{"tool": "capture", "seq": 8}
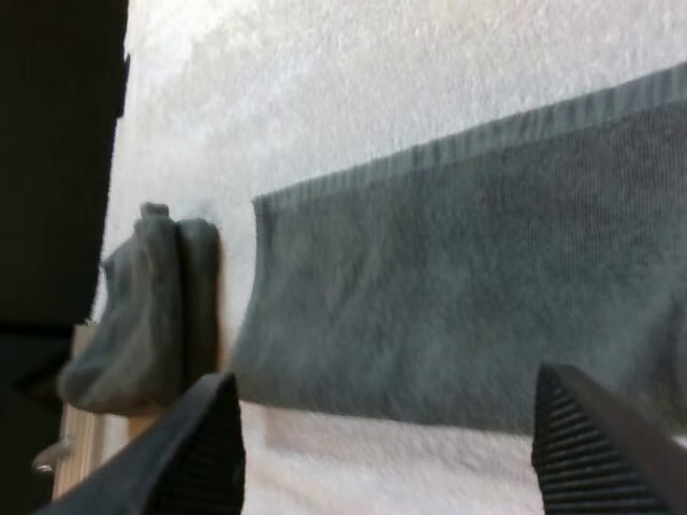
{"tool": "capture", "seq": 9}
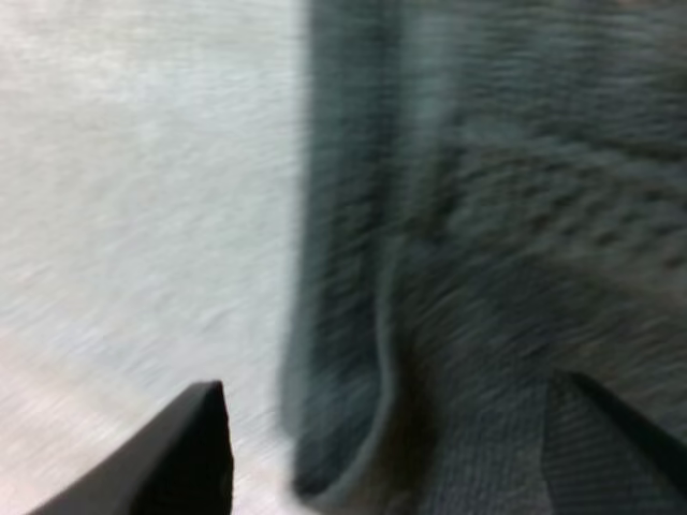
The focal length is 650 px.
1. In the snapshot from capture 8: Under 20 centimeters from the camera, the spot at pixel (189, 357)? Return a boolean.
False
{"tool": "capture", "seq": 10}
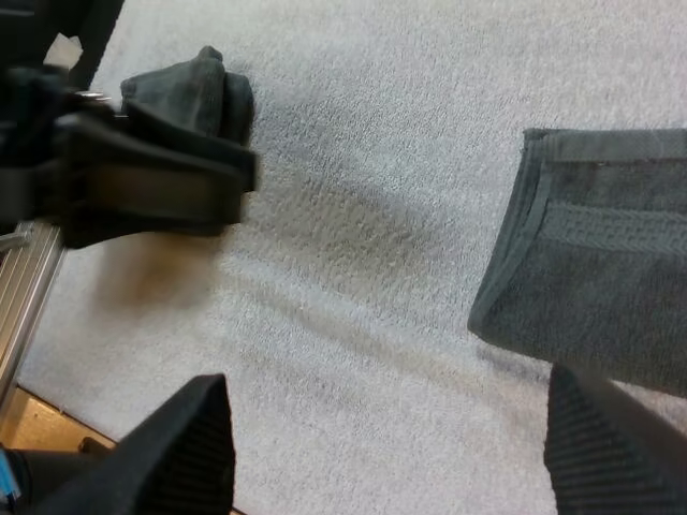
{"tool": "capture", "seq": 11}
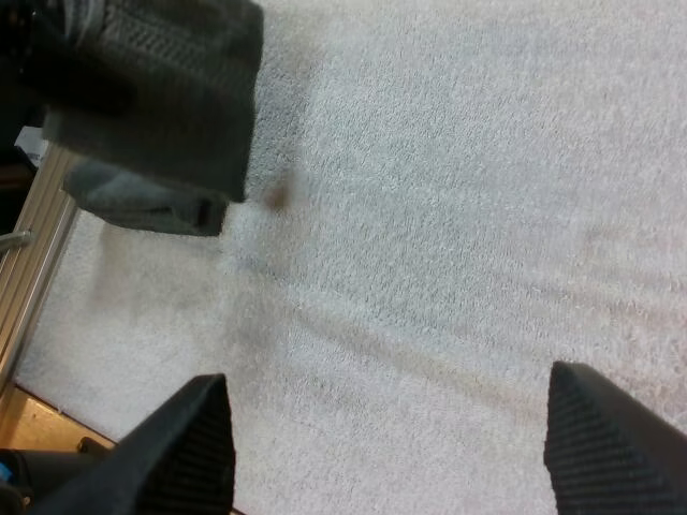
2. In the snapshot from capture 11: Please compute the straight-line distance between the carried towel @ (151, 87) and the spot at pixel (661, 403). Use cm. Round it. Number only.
34
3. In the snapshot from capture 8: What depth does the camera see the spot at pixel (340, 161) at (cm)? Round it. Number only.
40
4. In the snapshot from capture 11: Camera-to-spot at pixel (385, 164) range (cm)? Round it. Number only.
50
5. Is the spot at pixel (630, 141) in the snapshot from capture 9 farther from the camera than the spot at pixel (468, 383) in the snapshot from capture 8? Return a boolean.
False
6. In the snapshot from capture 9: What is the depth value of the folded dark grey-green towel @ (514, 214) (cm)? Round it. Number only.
14
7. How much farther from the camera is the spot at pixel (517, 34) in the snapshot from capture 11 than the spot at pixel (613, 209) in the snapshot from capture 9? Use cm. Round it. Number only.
34
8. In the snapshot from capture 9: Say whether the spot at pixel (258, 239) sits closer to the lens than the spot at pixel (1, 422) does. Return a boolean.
True
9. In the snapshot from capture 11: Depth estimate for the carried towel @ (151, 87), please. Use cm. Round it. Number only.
40
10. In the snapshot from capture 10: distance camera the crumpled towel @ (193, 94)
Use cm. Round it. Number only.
56
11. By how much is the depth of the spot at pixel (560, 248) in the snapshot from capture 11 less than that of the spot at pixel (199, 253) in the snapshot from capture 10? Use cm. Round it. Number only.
16
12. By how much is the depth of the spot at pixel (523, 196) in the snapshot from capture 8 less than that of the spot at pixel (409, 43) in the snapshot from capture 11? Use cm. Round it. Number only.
23
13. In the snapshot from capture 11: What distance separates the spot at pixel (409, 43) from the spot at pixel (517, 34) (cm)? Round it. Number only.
9
